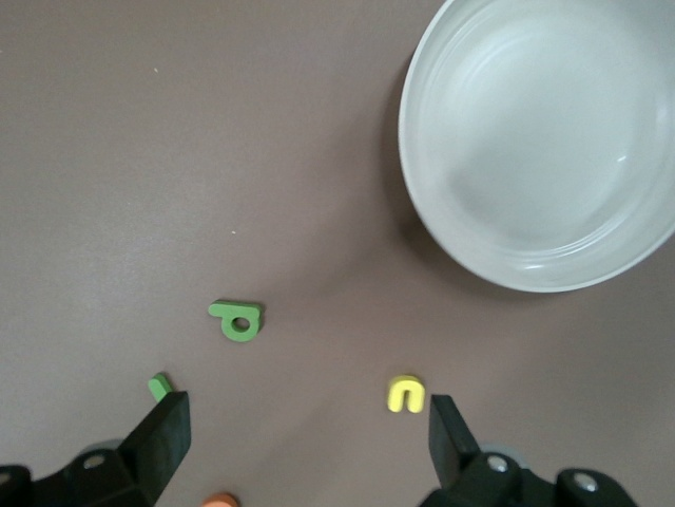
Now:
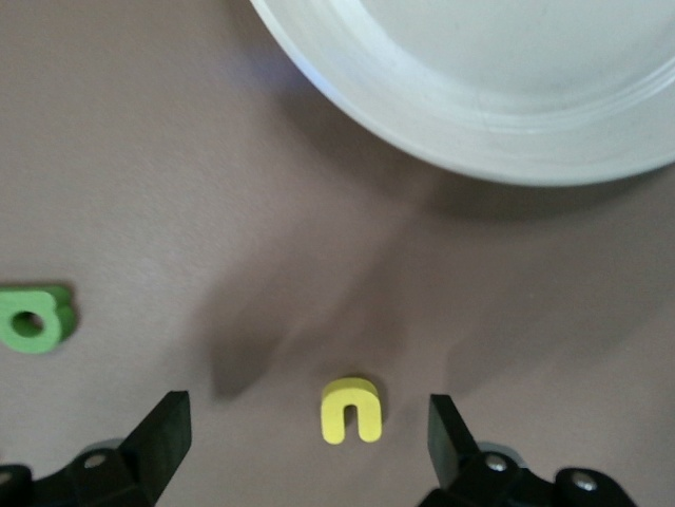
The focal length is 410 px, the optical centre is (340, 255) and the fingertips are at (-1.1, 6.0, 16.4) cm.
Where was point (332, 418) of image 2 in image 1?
[396, 396]
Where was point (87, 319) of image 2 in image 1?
[269, 325]
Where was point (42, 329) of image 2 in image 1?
[248, 328]
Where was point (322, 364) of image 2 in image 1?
[392, 366]
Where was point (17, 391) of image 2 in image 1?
[231, 363]
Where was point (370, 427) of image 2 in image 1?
[416, 404]
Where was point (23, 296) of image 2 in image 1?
[243, 309]
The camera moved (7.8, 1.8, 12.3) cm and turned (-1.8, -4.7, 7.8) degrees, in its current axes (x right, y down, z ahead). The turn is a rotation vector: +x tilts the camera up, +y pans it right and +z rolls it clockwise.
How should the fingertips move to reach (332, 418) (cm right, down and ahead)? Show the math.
In image 1: (396, 396)
Lens distortion: small
With the camera's turn undone = (396, 396) rotated by (1.8, 4.7, -7.8) degrees = (448, 373)
Disparity in x = 448 - 332 = 116 px
Pixels from centre = 448 - 340 = 108 px
Depth = (focal length · move right - pixels from centre · move ahead) / disparity = (410 · 7.8 - 108 · 12.3) / 116 = (3198 - 1328.4) / 116 = 1869.6 / 116 = 16.1 cm
Right of the camera = (x - centre x) · depth / focal length = (332 - 340) · 16.1 / 410 = -0.3 cm
Down from the camera = (y - centre y) · depth / focal length = (418 - 255) · 16.1 / 410 = 6.4 cm
Offset = (right, down, depth) - fingertips = (-0.3, 6.4, 16.1) - (-1.1, 6.0, 16.4) = (0.8, 0.4, -0.3) cm
Is that point where the fingertips would close? yes
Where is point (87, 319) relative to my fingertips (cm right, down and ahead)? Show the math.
In image 1: (269, 325)
Lens distortion: small
With the camera's turn undone = (269, 325) rotated by (1.8, 4.7, -7.8) degrees = (312, 318)
Disparity in x = 312 - 87 = 225 px
Pixels from centre = 312 - 340 = -28 px
Depth = (focal length · move right - pixels from centre · move ahead) / disparity = (410 · 7.8 - (-28) · 12.3) / 225 = (3198 - (-344.4)) / 225 = 3542.4 / 225 = 15.7 cm
Right of the camera = (x - centre x) · depth / focal length = (87 - 340) · 15.7 / 410 = -9.7 cm
Down from the camera = (y - centre y) · depth / focal length = (319 - 255) · 15.7 / 410 = 2.5 cm
Offset = (right, down, depth) - fingertips = (-9.7, 2.5, 15.7) - (-1.1, 6.0, 16.4) = (-8.6, -3.5, -0.7) cm
Is that point where the fingertips would close? no
